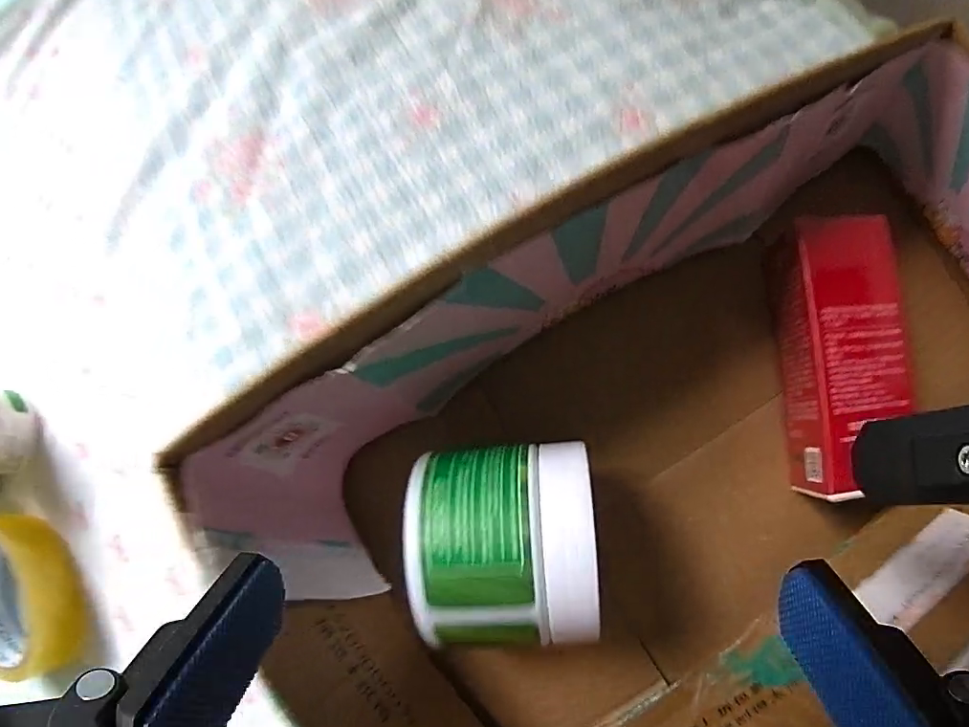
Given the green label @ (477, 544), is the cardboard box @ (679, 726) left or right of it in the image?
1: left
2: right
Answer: 2
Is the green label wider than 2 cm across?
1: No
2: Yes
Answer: 2
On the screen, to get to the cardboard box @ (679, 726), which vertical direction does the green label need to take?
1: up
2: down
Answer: 2
